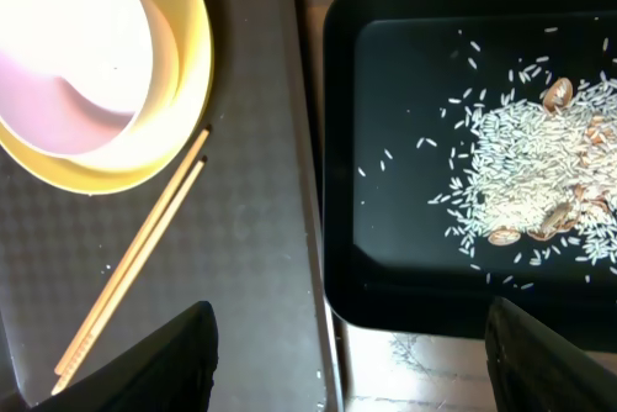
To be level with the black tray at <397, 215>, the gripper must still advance 15.1 cm.
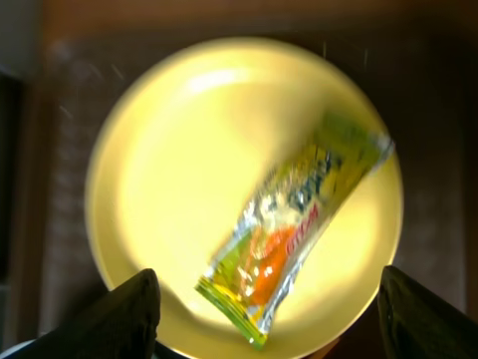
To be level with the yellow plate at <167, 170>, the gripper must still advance 12.0 cm.
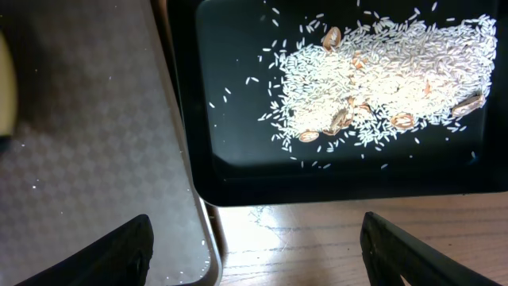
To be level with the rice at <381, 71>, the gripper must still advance 15.4 cm.
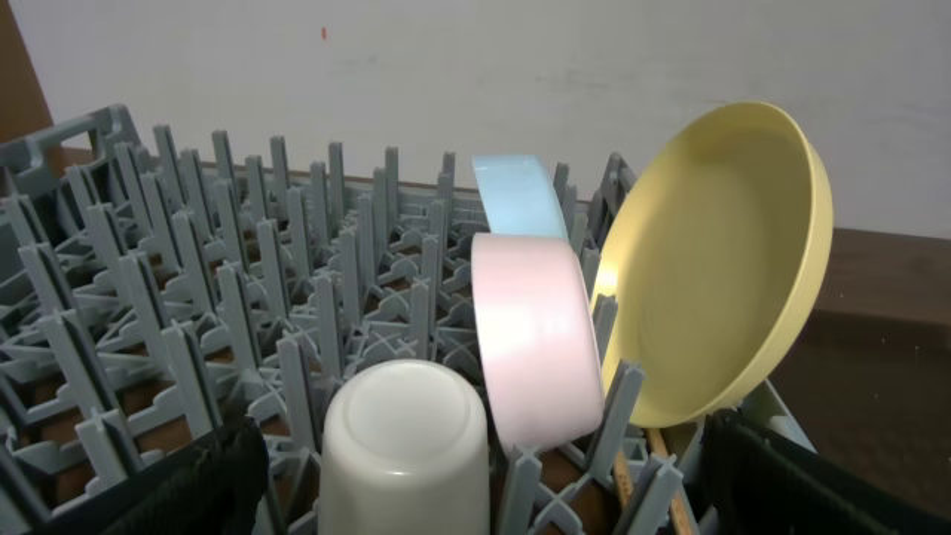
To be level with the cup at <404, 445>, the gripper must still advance 4.7 cm.
